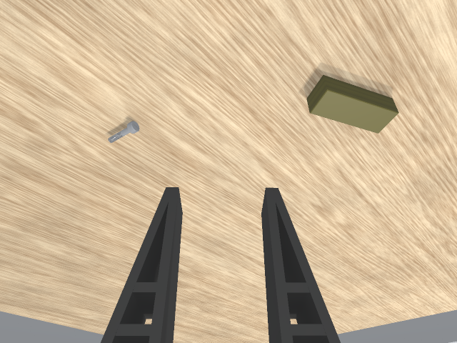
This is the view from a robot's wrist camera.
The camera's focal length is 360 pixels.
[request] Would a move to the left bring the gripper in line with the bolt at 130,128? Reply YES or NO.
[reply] YES
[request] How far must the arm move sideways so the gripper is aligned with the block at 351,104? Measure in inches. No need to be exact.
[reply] Estimate: 3in to the right.
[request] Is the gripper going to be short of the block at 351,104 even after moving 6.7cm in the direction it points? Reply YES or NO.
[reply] YES
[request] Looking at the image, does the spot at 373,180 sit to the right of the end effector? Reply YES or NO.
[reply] YES
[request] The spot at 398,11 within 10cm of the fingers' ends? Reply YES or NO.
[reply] NO
